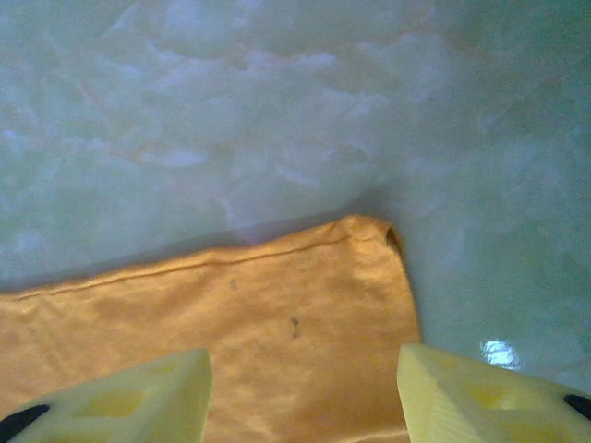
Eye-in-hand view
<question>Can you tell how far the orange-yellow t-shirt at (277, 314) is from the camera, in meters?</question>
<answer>0.169 m</answer>
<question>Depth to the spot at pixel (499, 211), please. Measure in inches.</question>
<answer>5.5 in</answer>
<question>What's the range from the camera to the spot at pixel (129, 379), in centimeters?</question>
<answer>7.3 cm</answer>
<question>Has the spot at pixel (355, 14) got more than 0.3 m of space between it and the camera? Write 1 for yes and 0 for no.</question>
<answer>0</answer>
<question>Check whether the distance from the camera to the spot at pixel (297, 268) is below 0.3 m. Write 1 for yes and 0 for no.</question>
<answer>1</answer>
